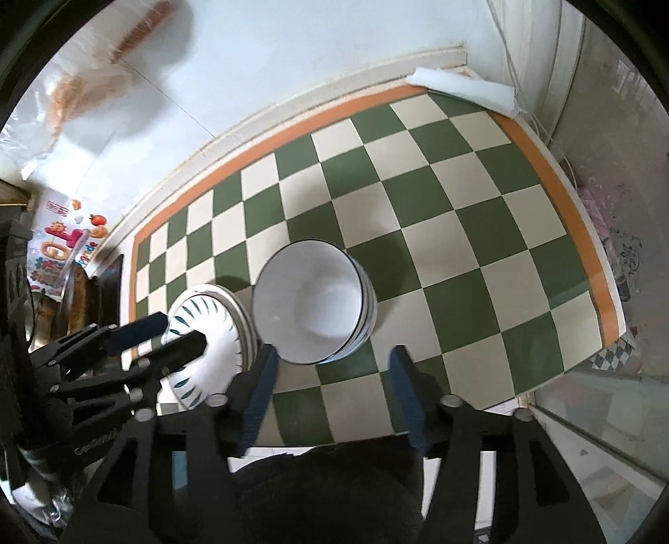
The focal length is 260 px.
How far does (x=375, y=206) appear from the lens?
33.3 cm

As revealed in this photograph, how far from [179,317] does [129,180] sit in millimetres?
390

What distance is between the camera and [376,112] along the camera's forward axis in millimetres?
370

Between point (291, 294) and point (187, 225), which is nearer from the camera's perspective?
point (291, 294)

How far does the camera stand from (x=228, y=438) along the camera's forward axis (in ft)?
0.203

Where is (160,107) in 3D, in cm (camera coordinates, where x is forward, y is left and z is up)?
(31.4, 31.9, 32.5)

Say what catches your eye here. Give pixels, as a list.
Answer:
- plates [209, 331]

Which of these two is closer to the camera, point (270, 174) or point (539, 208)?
point (539, 208)

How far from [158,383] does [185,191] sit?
0.539 metres

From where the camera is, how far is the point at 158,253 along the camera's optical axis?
488 mm

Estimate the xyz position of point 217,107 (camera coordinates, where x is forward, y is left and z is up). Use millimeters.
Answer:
(371, 220, 332)

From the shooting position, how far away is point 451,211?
0.972ft

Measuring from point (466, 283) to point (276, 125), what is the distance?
1.473 ft

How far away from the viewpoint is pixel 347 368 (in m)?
0.299

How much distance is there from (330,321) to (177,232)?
409 mm

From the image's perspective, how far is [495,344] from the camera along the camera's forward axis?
0.809 feet

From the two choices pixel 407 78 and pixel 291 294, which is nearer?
pixel 291 294

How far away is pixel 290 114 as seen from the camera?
0.426 metres
